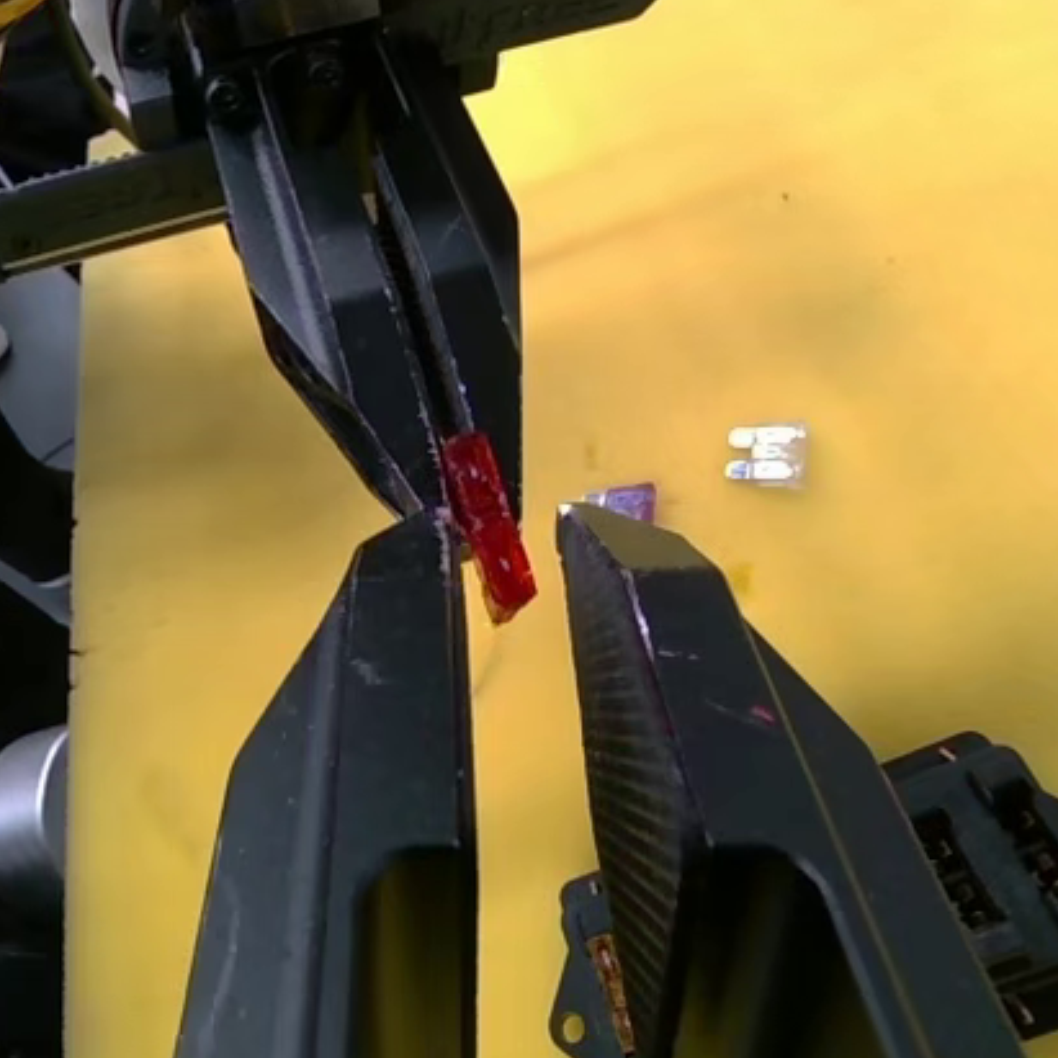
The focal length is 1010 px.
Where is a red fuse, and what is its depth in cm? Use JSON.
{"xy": [485, 531], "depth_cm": 9.7}
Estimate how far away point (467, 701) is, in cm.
6.7
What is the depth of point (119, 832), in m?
0.26
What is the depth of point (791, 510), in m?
0.24
